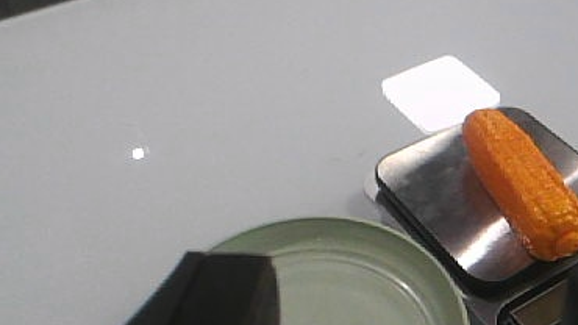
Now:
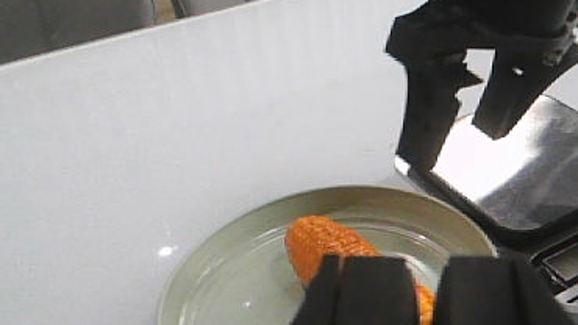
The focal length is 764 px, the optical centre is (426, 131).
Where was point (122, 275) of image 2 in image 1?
[83, 308]
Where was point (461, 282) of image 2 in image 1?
on the gripper
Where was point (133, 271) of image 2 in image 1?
[94, 302]
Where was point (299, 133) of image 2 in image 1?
[265, 133]
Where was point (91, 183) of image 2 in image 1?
[48, 191]
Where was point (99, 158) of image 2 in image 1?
[56, 159]
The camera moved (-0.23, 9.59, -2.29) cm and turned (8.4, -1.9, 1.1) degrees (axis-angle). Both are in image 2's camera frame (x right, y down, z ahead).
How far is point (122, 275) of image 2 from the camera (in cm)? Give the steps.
Match in image 1: (83, 308)
Lens distortion: small
Without the rotation = (83, 308) rotated by (-8.4, 1.9, -1.1) degrees = (102, 434)
Shift in y = 434 − 275 = 159 px
Pixels from centre = 434 − 131 = 303 px
Depth = (focal length × move down − pixels from centre × move ahead) / shift = (764 × 9.59 − 303 × (-2.29)) / 159 = (7326.76 − (-693.87)) / 159 = 8020.63 / 159 = 50.4 cm
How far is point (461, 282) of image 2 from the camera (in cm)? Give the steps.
Match in image 1: it moves with the camera, so can't triangulate
Depth ≈ 10.6 cm
